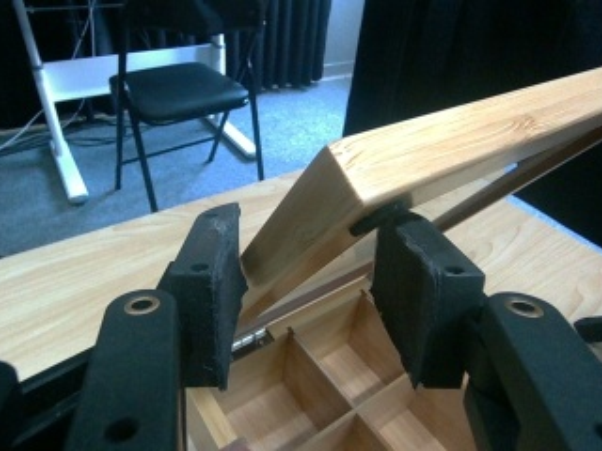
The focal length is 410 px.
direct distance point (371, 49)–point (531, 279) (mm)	1219
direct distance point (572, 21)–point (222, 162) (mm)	1227
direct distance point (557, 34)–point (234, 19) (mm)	885
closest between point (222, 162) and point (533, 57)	point (533, 57)
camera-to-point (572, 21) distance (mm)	1116
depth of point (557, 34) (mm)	1157
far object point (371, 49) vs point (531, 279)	point (371, 49)
